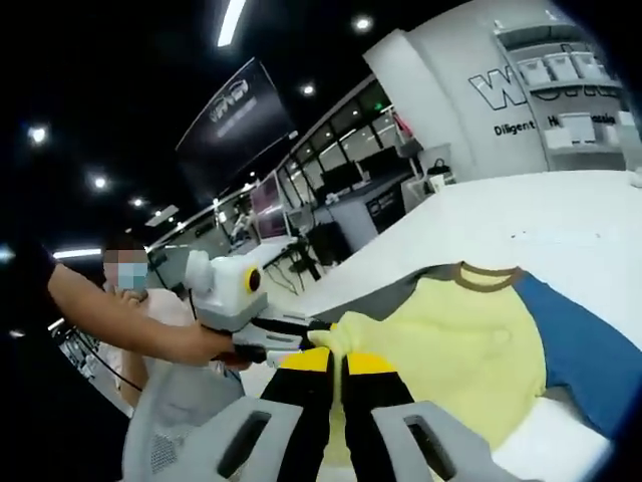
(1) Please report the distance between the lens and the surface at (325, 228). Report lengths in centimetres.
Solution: 267.1 centimetres.
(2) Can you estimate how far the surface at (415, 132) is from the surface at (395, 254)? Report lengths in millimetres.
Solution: 2305 millimetres.
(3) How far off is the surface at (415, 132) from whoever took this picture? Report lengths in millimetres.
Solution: 2151 millimetres.
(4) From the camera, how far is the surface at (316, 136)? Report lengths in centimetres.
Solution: 447.4 centimetres.
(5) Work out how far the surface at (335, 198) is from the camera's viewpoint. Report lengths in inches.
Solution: 105.2 inches.
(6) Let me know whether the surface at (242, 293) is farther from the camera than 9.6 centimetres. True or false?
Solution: True.
